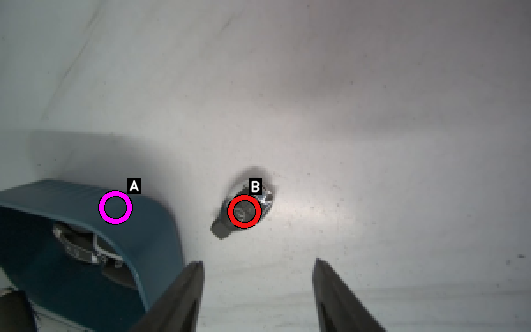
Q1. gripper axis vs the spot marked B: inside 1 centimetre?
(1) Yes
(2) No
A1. (2)

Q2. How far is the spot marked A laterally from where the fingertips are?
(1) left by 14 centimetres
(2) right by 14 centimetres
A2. (1)

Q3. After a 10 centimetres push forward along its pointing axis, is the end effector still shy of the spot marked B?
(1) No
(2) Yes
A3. (1)

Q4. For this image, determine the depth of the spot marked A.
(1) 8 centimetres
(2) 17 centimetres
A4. (2)

